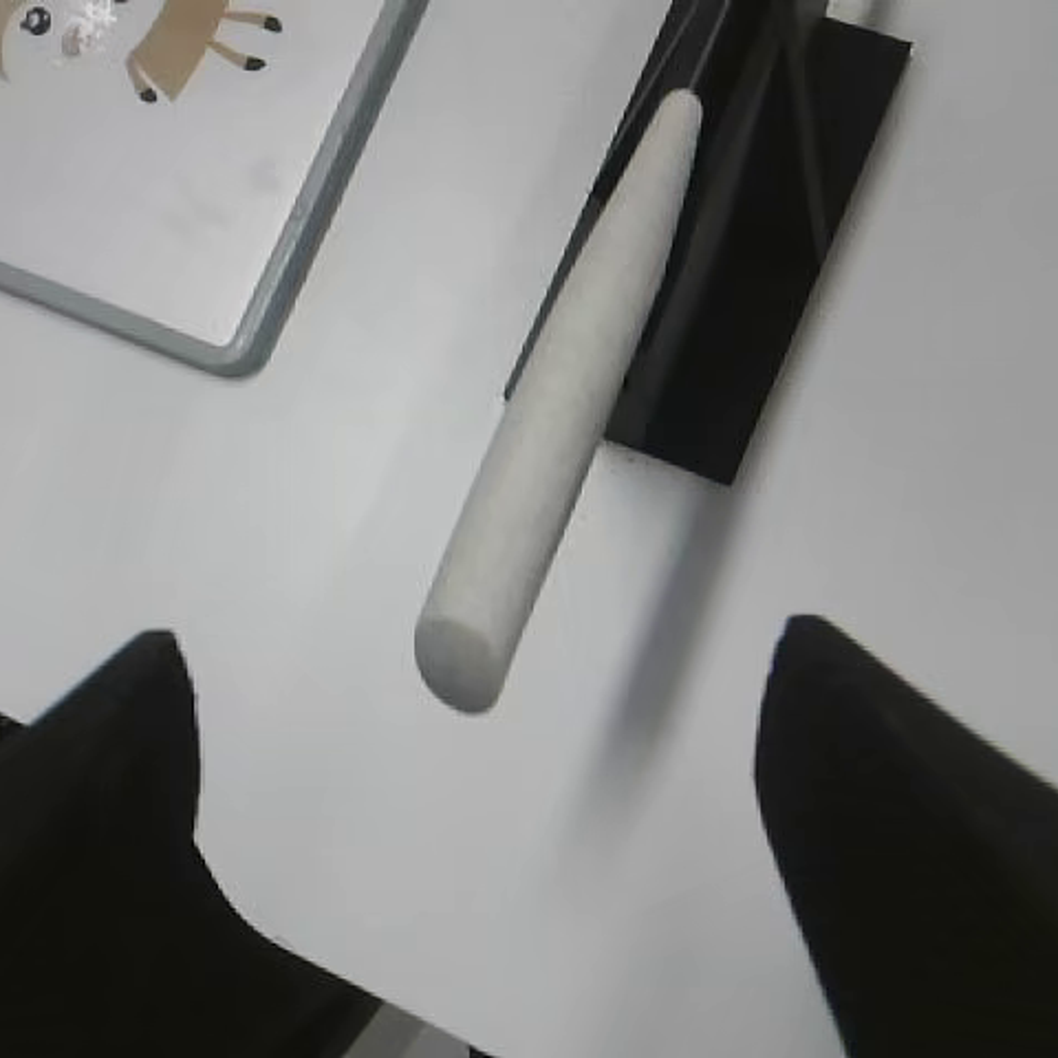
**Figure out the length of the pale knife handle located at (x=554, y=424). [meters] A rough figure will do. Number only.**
0.13

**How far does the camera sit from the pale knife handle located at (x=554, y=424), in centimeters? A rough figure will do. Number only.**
20

